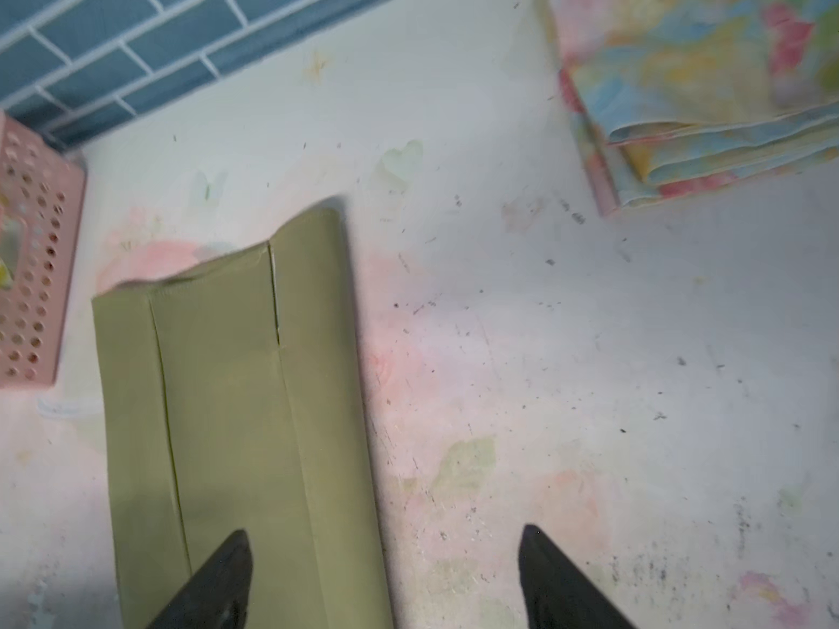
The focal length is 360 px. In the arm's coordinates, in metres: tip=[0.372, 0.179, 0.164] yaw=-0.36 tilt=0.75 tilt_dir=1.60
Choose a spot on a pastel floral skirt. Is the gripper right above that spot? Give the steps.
Pastel floral skirt: at (722, 84)
Where the gripper would land: (454, 471)
Error right in the image ≈ 0.165 m
Error up in the image ≈ 0.208 m
Image right, in the arm's axes = (cos(yaw), sin(yaw)) = (cos(-0.36), sin(-0.36)) = (0.936, -0.352)
Image up, in the arm's axes = (-sin(yaw), cos(yaw)) = (0.352, 0.936)
Move = error right × image right + error up × image up = 0.165 × (0.936, -0.352) + 0.208 × (0.352, 0.936) = (0.228, 0.137) m
New position = tip + move = (0.372, 0.179) + (0.228, 0.137) = (0.600, 0.316) m
Length of the move = √(0.228² + 0.137²) = 0.266 m
Lined up (within 0.02 m)? 0.266 ≥ 0.02, so no
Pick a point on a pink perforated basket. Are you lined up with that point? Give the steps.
Pink perforated basket: at (15, 313)
Where the gripper would land: (454, 471)
Error right in the image ≈ -0.402 m
Error up in the image ≈ 0.126 m
Image right, in the arm's axes = (cos(yaw), sin(yaw)) = (cos(-0.36), sin(-0.36)) = (0.936, -0.352)
Image up, in the arm's axes = (-sin(yaw), cos(yaw)) = (0.352, 0.936)
Move = error right × image right + error up × image up = -0.402 × (0.936, -0.352) + 0.126 × (0.352, 0.936) = (-0.332, 0.259) m
New position = tip + move = (0.372, 0.179) + (-0.332, 0.259) = (0.040, 0.438) m
Length of the move = √((-0.332)² + 0.259²) = 0.421 m
Lined up (within 0.02 m)? 0.421 ≥ 0.02, so no
